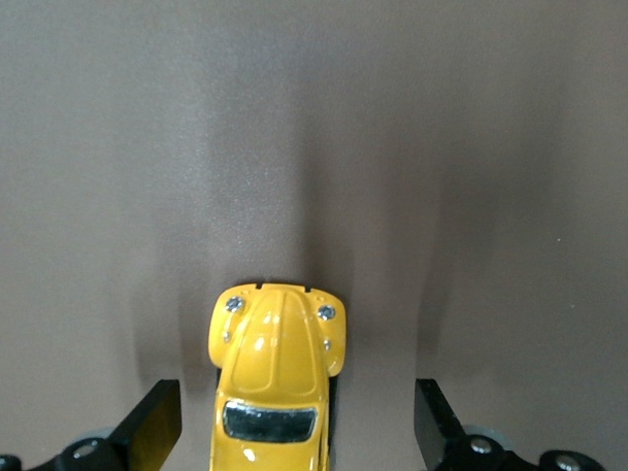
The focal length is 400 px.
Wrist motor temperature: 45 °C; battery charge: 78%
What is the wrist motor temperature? The wrist motor temperature is 45 °C.
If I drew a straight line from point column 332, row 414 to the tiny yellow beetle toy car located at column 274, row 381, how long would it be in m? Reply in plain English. Just about 0.047 m.
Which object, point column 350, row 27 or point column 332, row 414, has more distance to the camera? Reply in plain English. It would be point column 332, row 414.
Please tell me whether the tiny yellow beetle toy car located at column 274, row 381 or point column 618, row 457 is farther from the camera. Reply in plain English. The more distant is point column 618, row 457.
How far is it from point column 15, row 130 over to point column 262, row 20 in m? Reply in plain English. Roughly 0.094 m.
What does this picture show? A yellow toy car sits on a plain grey surface between the two black fingers of a gripper.
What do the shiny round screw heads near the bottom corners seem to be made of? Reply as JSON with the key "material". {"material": "metal"}
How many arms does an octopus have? Eight arms
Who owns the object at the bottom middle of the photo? Can't tell from a photo.
